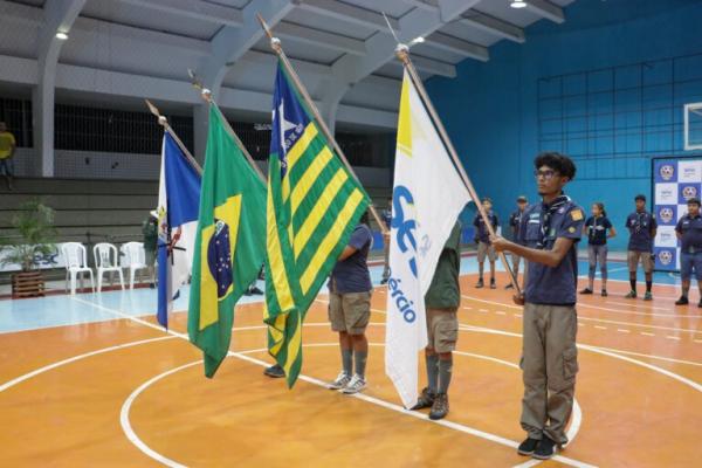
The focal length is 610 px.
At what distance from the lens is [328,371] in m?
6.62

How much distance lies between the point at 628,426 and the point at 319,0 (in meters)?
15.3

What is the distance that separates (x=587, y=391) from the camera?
580cm

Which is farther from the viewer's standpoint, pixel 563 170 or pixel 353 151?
pixel 353 151

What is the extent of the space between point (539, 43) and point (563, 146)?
4059mm

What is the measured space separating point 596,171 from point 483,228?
9.68m

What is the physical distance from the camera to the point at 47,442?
15.3 ft

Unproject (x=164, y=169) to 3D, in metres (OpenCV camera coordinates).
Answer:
(-2.06, -0.72, 6.75)

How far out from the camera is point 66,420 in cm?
516

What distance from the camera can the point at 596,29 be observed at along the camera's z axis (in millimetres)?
21078

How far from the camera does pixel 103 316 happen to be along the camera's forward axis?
1020 cm

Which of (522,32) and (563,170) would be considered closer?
(563,170)

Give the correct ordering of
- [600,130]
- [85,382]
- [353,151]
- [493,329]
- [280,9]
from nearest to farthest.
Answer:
1. [85,382]
2. [493,329]
3. [280,9]
4. [600,130]
5. [353,151]

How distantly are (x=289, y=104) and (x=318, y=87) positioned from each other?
1828 centimetres

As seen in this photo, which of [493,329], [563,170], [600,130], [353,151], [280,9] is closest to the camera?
[563,170]

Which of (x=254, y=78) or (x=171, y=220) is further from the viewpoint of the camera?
(x=254, y=78)

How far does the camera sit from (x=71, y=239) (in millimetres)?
16641

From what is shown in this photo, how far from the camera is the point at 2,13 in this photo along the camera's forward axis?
15.4m

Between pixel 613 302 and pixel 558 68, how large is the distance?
1344 cm

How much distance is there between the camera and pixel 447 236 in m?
4.71

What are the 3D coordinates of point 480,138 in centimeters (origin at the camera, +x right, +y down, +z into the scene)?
(535, -395, 2531)

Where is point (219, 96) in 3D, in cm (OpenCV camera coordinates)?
(-437, -457, 2033)

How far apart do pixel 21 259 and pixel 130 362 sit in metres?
6.88
